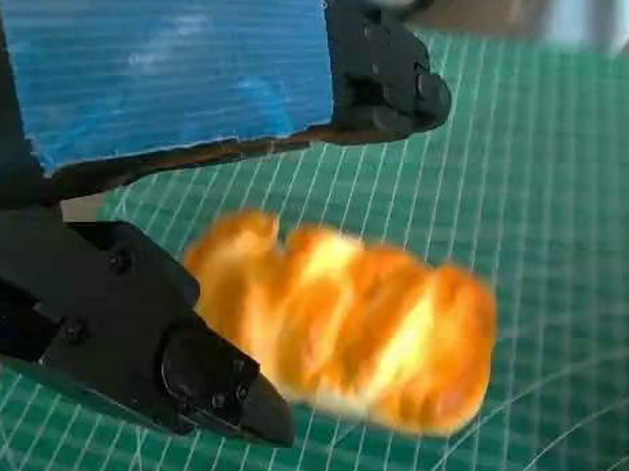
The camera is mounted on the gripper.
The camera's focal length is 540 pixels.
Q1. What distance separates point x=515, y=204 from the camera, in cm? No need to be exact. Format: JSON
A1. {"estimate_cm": 24}

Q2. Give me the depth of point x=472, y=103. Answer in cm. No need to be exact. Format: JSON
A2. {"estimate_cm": 27}

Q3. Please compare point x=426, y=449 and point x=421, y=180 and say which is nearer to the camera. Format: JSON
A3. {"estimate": "point x=426, y=449"}

